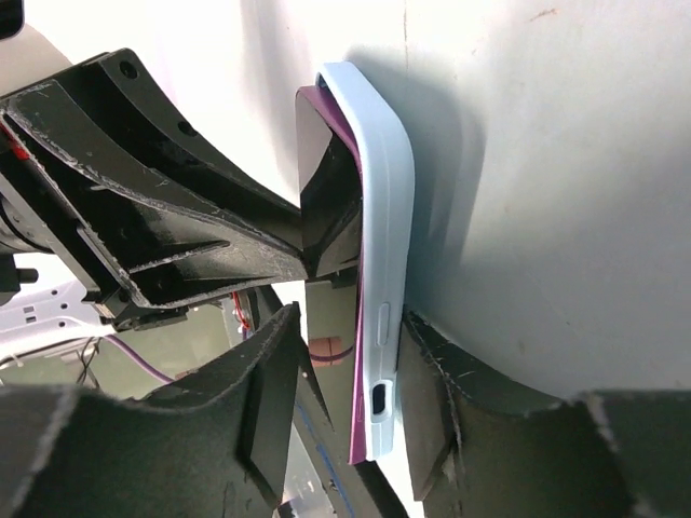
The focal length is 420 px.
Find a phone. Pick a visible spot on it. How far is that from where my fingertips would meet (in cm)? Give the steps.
Where the fingertips would meet: at (346, 309), depth ≈ 14.9 cm
Phone: at (378, 209), depth ≈ 10.8 cm
Forward = object depth − fingertip depth = 10.8 − 14.9 = -4.1 cm
Right of the fingertips ≈ 0.8 cm
Down from the fingertips ≈ -3.0 cm
Straight-line distance = √(forward² + right² + down²) = √((-4.1)² + 0.8² + (-3.0)²) = 5.1 cm
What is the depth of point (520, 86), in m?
0.09
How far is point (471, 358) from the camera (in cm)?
9.3
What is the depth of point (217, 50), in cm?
32.0
